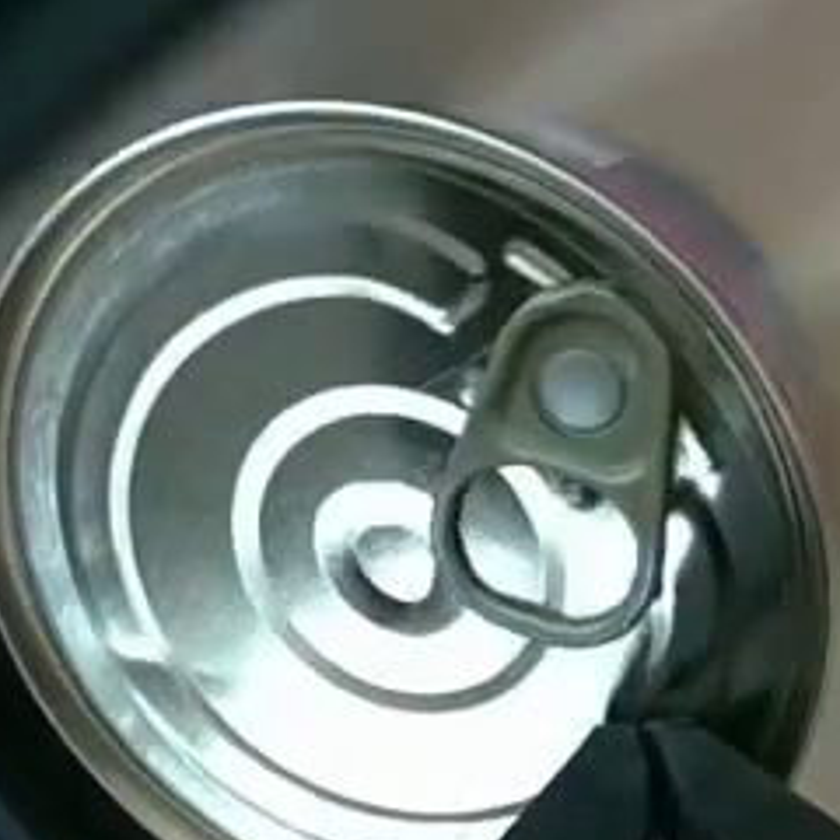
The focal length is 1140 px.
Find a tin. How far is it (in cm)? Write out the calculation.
Location: (323, 687)
Endpoints: (13, 645), (787, 319)
Apparent span = √((787 − 13)² + (645 − 319)²) = 840 px
Physical span ≈ 11.1 cm
Depth = focal length × physical span ÷ apparent span = 1140 × 11.1 ÷ 840 = 15.1 cm
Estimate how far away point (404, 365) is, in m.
0.130
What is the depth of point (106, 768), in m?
0.158
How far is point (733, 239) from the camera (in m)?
0.127
